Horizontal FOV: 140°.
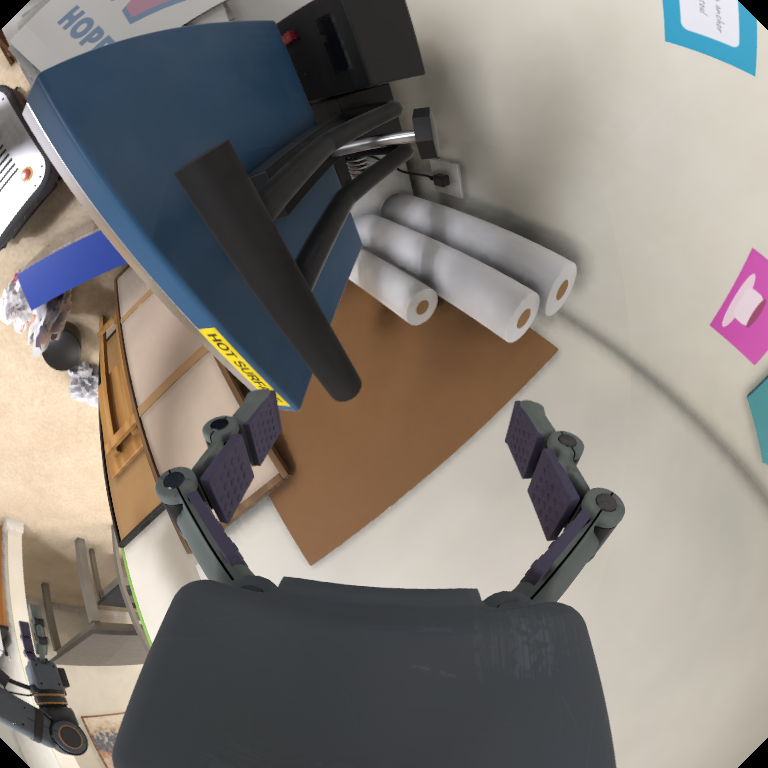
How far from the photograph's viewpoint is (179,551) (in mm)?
512

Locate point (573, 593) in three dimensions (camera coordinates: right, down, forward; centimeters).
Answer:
(27.5, 30.4, 32.7)

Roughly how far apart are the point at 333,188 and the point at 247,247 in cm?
29.8

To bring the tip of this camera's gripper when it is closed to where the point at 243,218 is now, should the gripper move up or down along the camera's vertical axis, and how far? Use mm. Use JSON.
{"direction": "up", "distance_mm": 96}

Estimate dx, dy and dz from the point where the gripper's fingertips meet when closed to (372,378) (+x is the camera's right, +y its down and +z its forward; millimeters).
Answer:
(-26, -25, 457)

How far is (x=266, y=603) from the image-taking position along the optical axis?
0.135 ft

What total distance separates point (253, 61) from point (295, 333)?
0.296 meters

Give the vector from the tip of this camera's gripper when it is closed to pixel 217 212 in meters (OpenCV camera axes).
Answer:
(-0.085, -0.097, -0.018)

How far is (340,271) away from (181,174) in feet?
1.036

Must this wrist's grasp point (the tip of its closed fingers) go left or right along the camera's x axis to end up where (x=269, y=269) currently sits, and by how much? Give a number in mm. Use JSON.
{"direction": "left", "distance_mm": 67}

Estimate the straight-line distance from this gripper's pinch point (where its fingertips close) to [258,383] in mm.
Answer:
197

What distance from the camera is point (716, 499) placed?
0.976 feet

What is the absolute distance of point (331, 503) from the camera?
1.621ft

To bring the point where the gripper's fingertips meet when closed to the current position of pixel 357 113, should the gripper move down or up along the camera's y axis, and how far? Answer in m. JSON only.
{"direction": "up", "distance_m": 0.367}

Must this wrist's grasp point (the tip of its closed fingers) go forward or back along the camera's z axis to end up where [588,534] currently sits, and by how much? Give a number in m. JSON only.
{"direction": "back", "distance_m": 0.071}

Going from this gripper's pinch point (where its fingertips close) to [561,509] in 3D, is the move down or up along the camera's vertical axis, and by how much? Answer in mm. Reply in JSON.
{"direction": "down", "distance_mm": 25}

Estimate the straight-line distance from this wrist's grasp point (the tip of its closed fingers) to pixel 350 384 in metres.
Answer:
0.129

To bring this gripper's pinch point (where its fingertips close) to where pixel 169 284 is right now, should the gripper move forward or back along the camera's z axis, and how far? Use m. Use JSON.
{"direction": "forward", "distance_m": 0.039}

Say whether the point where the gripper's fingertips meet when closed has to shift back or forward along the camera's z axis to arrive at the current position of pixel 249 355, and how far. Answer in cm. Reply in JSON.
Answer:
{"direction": "forward", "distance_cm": 11.4}

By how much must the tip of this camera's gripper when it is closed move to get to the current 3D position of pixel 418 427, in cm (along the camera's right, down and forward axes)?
(5.4, 5.9, 38.8)
